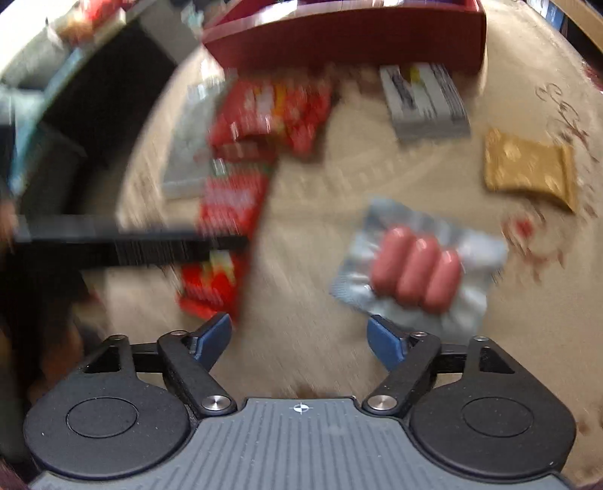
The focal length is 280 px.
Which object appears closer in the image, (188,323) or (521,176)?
(521,176)

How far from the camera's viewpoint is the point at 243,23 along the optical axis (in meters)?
0.255

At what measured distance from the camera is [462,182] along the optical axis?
0.159 m

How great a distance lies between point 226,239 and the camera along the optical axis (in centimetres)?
15.6

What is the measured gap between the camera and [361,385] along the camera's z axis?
0.151 m

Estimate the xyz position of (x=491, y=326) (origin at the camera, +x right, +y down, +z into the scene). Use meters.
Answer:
(0.110, 0.042, 0.132)

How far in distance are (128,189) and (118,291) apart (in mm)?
126

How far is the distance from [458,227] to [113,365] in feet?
0.601

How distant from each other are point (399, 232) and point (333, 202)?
55 millimetres

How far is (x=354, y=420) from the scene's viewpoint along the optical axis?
5.1cm

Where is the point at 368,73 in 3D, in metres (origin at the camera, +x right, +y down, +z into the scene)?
(0.061, -0.163, 0.209)

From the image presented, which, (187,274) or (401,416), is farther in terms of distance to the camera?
(187,274)

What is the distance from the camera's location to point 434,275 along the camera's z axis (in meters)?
0.140

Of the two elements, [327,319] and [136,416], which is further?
[327,319]

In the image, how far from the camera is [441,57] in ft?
0.556

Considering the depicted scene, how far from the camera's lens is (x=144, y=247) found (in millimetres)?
100

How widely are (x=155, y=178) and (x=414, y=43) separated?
286 millimetres
